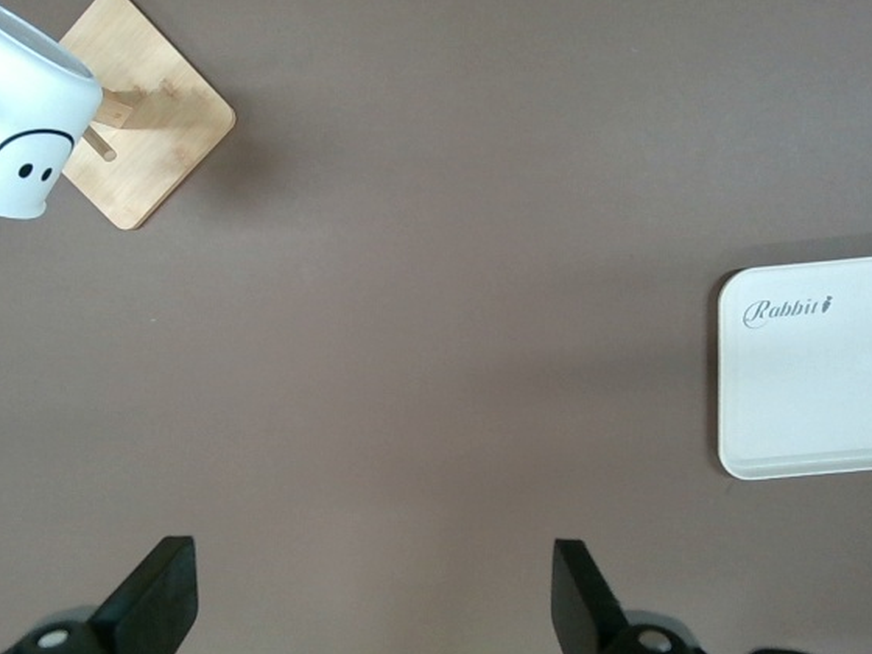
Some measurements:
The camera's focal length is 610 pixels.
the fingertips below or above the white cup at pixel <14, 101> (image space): Below.
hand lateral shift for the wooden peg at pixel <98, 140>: Left by 21.5 centimeters.
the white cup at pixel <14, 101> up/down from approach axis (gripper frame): Up by 17.3 centimeters.
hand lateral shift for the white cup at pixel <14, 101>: Left by 19.4 centimeters.
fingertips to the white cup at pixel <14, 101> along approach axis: 15.8 centimeters.
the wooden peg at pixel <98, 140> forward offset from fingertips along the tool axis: 28.1 centimeters.
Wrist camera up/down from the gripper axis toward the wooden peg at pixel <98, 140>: Up.
